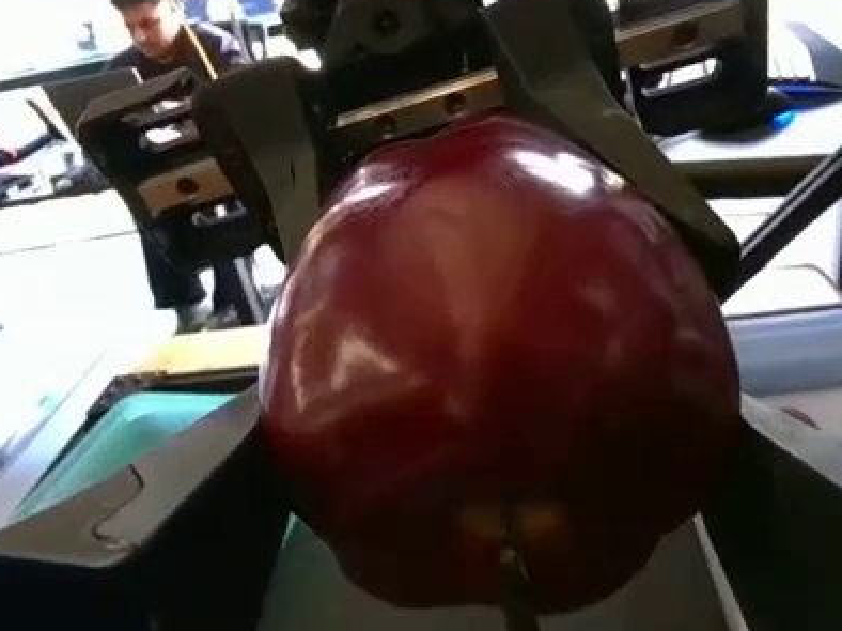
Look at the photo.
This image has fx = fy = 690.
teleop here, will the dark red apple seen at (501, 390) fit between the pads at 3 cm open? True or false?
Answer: false
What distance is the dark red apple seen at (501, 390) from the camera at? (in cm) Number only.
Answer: 7.5
